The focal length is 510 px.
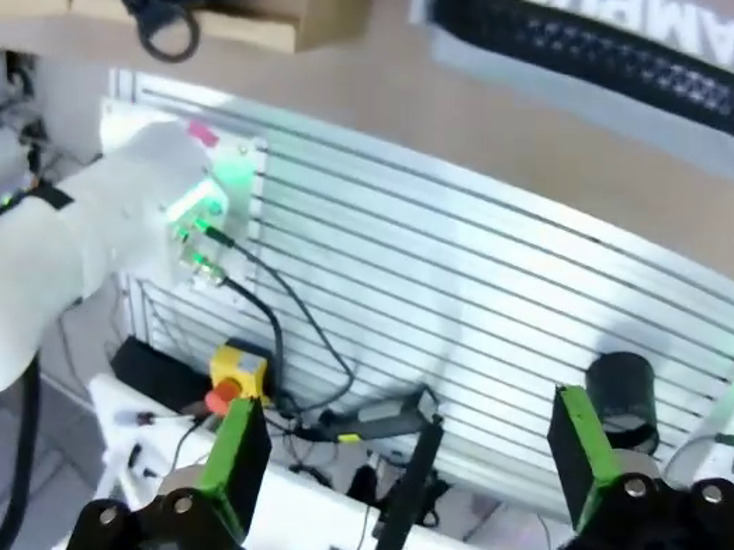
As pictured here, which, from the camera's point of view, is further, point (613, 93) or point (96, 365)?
point (96, 365)

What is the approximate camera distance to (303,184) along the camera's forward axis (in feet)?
1.785

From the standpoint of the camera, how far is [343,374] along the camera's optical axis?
25.96 inches

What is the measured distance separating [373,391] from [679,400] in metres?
0.385

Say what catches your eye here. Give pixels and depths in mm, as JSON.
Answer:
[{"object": "grey pouch", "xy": [630, 34], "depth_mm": 177}]

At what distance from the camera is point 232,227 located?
59.1 centimetres

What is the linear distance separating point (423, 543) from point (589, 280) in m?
0.421

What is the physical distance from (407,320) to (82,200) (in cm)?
37.1

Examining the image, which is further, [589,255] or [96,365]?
[96,365]

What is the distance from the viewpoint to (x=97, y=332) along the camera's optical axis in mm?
2443

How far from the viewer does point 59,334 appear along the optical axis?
2631 millimetres

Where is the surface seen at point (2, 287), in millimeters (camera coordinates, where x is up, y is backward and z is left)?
(-9, -321, 278)

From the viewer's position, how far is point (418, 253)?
21.03 inches

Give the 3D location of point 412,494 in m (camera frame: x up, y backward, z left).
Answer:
(-0.199, -0.436, -0.041)

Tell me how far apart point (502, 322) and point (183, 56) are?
16.36 inches

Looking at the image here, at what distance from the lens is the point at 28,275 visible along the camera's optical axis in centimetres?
35.4

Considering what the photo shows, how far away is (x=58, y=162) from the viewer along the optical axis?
1.867 metres
